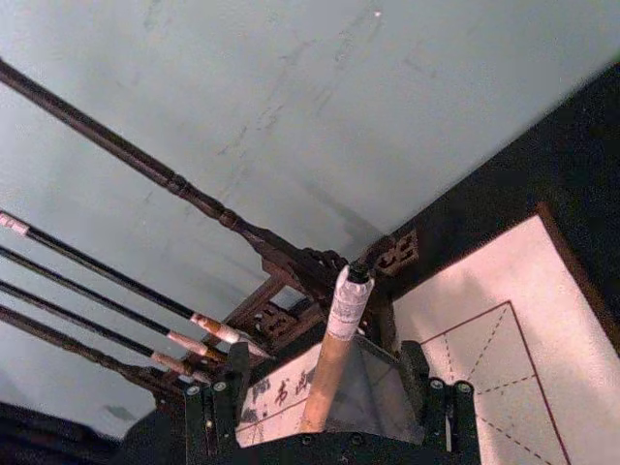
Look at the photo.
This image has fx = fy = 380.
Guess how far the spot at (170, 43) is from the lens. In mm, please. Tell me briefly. The camera sees the spot at (170, 43) at a depth of 301 millimetres.
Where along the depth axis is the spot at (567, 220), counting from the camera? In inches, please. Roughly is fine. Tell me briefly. The distance between the lens and the spot at (567, 220) is 9 inches.
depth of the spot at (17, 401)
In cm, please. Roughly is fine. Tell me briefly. The distance from the camera to the spot at (17, 401) is 81 centimetres.
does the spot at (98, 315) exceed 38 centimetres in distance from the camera Yes
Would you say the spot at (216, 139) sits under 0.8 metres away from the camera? Yes
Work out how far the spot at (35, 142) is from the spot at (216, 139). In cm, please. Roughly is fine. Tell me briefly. The spot at (35, 142) and the spot at (216, 139) are 19 centimetres apart.
